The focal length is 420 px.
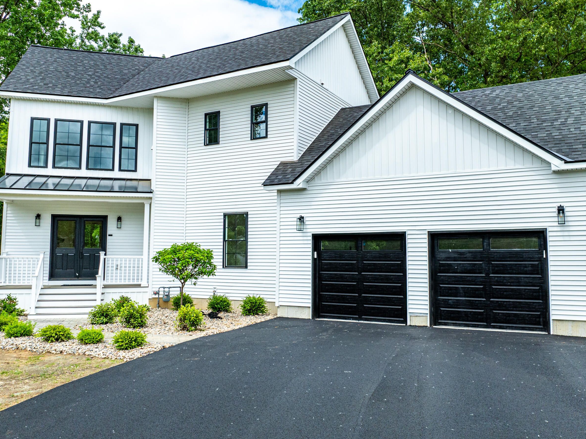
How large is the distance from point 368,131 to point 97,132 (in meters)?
9.24

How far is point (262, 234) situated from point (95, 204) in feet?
19.8

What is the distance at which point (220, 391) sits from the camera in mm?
5544

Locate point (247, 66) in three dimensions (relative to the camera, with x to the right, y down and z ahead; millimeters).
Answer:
(-1271, -4326, 11869)

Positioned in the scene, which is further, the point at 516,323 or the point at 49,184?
the point at 49,184

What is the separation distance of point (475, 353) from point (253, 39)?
12.3 meters

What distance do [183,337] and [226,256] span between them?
403cm

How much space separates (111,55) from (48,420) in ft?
51.6

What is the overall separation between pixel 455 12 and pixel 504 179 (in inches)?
704

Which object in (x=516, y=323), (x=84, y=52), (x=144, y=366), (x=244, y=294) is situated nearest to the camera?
(x=144, y=366)

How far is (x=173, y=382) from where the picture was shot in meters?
5.93

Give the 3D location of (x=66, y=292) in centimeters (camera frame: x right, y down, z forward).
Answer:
(-643, 207, 1220)

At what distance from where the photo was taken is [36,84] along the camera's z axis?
14.0 metres

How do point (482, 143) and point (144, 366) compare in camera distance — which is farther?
point (482, 143)

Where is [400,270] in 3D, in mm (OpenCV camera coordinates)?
(2544, 1205, 9973)

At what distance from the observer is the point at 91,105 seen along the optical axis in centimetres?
1418

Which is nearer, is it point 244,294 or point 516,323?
point 516,323

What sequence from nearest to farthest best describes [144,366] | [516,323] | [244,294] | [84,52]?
[144,366], [516,323], [244,294], [84,52]

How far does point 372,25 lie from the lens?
25.9 m

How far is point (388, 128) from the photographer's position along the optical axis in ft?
33.7

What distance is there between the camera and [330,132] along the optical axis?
13.1 meters

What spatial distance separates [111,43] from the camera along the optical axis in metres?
26.7

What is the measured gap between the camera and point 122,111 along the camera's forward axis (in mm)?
14409
